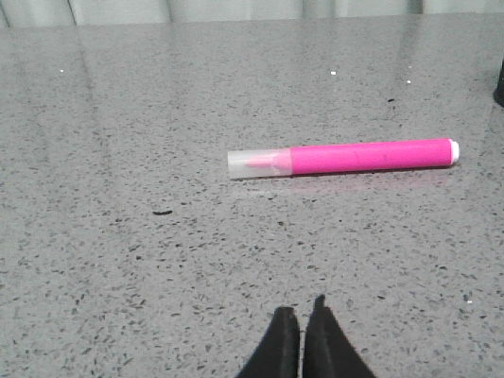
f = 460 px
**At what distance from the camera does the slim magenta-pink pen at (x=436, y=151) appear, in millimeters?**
264 millimeters from the camera.

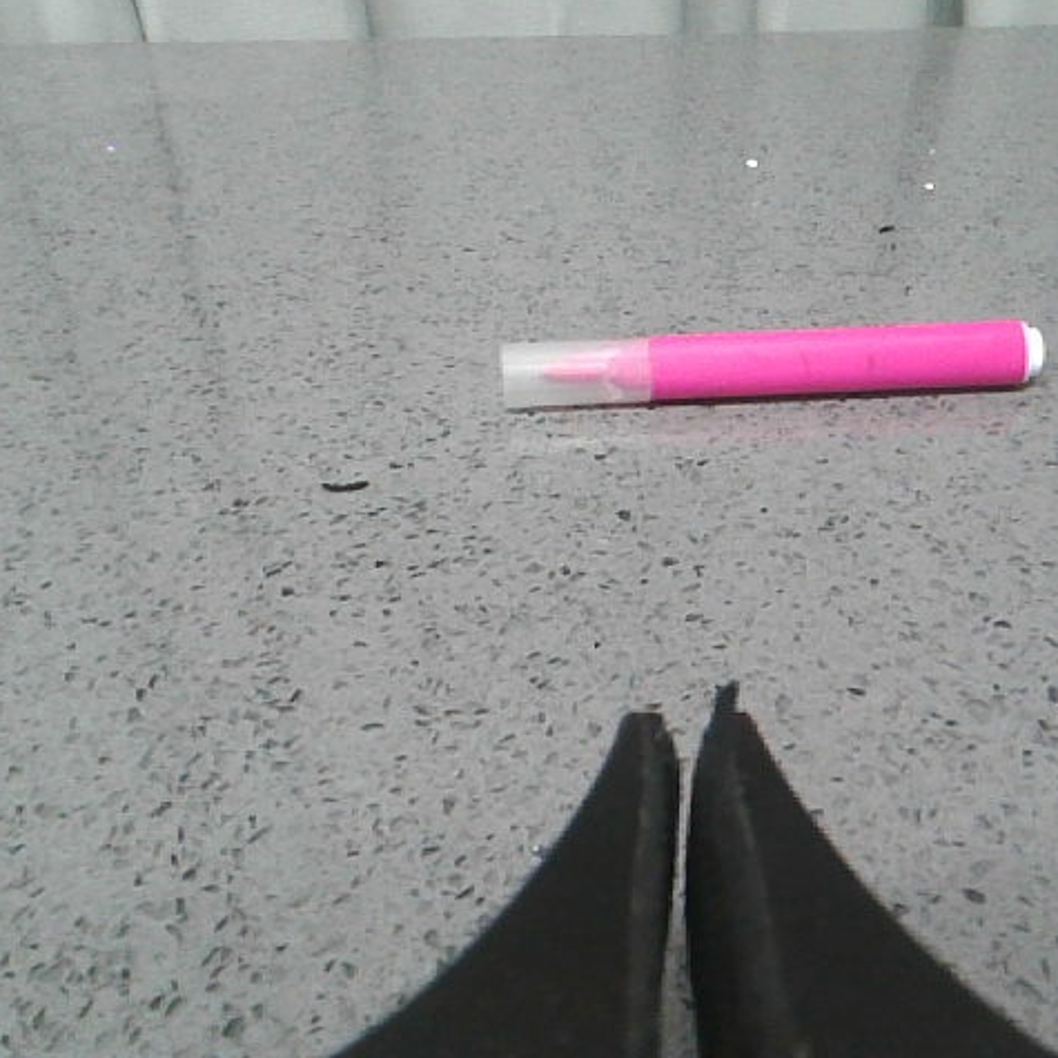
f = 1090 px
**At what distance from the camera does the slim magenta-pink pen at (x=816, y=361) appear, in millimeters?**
263 millimeters from the camera.

